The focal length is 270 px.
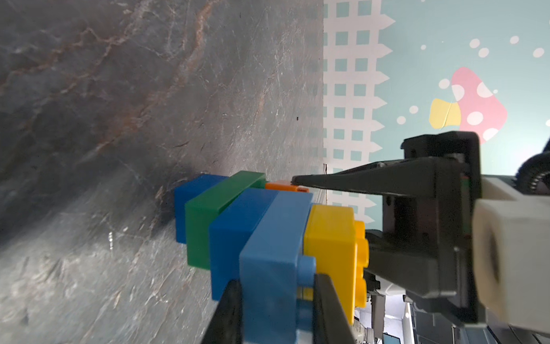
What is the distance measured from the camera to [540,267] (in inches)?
3.10

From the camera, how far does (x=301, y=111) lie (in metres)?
0.446

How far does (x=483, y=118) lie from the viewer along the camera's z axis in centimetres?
61.6

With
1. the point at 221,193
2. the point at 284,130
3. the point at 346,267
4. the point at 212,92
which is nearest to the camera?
the point at 346,267

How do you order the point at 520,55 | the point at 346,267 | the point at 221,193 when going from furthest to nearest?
the point at 520,55, the point at 221,193, the point at 346,267

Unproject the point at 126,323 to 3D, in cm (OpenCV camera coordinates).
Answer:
(-6.9, 6.5, 13.0)

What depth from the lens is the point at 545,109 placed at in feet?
1.874

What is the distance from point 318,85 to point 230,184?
0.480m

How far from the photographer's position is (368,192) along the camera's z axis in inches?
6.38

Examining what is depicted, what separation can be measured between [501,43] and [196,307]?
2.351ft

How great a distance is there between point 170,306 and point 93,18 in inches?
5.60

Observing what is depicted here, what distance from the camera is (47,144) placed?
87mm

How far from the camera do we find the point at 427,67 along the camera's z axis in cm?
60.0

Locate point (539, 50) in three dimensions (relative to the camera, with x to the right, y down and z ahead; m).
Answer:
(0.539, -0.233, 0.524)

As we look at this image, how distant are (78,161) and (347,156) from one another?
0.736 m

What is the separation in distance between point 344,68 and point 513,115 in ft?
1.275

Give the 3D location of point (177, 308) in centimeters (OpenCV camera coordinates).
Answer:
(-5.9, 7.6, 16.7)

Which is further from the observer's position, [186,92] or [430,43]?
[430,43]

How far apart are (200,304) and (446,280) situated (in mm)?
153

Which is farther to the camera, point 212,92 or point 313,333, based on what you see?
point 212,92

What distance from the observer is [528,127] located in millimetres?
597

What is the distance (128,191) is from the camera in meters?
0.122

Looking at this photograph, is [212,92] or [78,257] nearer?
[78,257]
